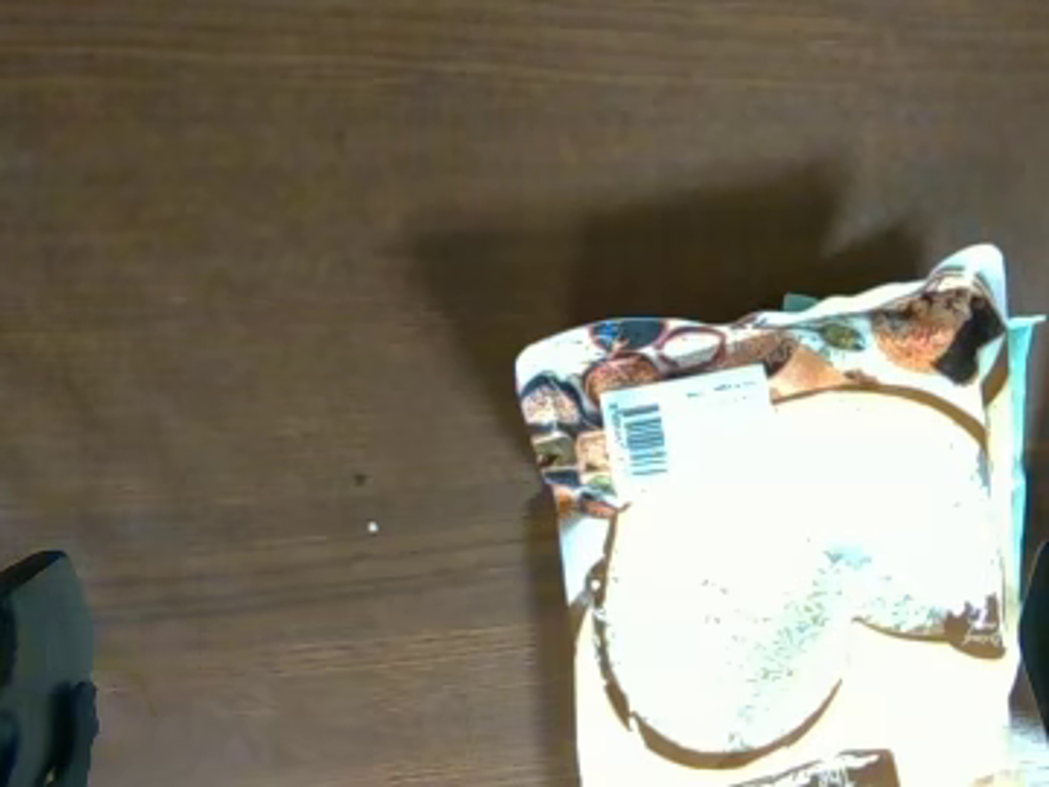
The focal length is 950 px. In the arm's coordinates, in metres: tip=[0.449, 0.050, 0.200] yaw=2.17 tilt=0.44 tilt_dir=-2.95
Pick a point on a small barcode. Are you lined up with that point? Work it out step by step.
Small barcode: at (648, 450)
Spot straight below the gripper: (435, 337)
Gap right in the picture ≈ 0.060 m
Gap up in the picture ≈ -0.030 m
Picture right, in the arm's axes = (cos(yaw), sin(yaw)) = (cos(2.17), sin(2.17)) = (-0.564, 0.826)
Picture up, in the arm's axes = (-sin(yaw), cos(yaw)) = (-0.826, -0.564)
Move = gap right * picture right + gap up * picture up = 0.060 * (-0.564, 0.826) + (-0.030) * (-0.826, -0.564) = (-0.009, 0.066) m
Target = tip + move = (0.449, 0.050) + (-0.009, 0.066) = (0.440, 0.116) m
Length of the move = sqrt((-0.009)^2 + 0.066^2) = 0.067 m
Lined up (within 0.02 m)? 0.067 >= 0.02, so no
